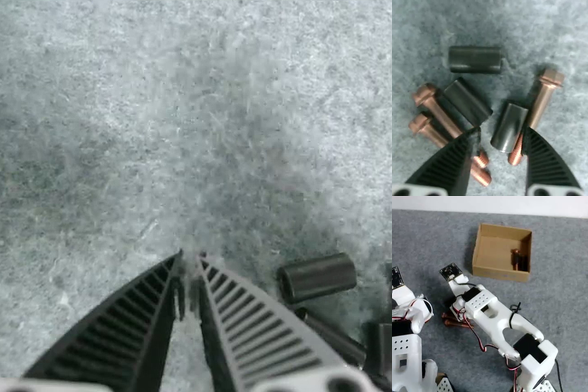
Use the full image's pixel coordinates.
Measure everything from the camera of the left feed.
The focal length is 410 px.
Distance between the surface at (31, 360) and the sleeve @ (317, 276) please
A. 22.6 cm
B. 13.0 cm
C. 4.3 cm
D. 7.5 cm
B
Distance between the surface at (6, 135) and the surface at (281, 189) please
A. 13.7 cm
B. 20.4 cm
A
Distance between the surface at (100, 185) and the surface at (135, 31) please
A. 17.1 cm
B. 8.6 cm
B
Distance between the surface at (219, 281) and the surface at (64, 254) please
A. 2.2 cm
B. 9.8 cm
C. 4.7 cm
B
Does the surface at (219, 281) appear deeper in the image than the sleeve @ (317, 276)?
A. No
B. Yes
A
